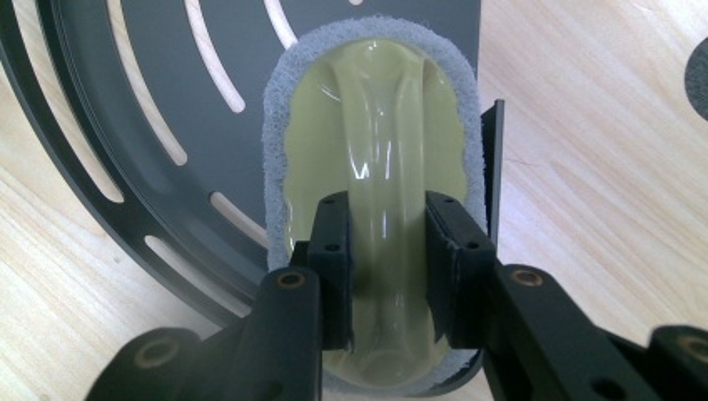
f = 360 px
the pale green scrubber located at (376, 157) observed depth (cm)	9
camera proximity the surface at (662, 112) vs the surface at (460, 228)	surface at (460, 228)
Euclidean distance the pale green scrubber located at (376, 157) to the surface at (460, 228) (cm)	3
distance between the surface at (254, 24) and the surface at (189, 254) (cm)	12
